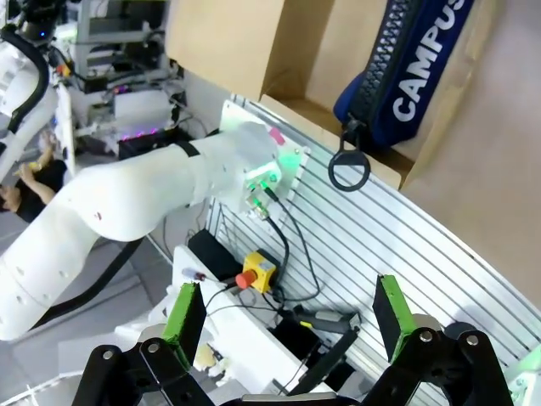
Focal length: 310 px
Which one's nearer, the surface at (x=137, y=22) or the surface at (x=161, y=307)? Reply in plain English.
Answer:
The surface at (x=161, y=307), I think.
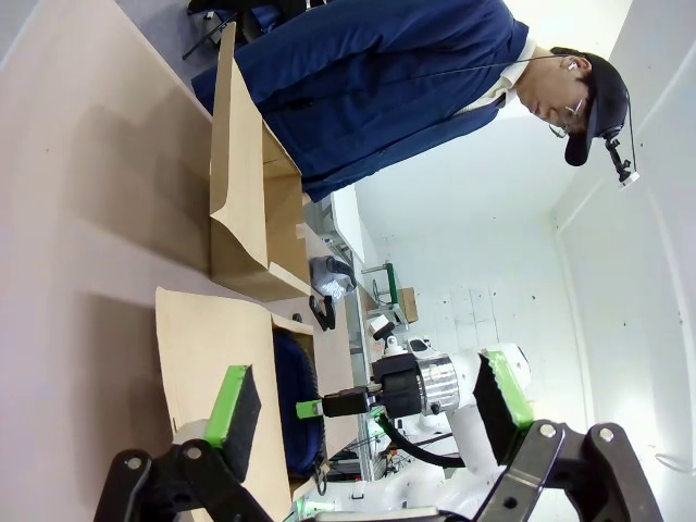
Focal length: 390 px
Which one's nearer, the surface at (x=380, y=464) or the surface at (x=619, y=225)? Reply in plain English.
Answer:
The surface at (x=380, y=464), I think.
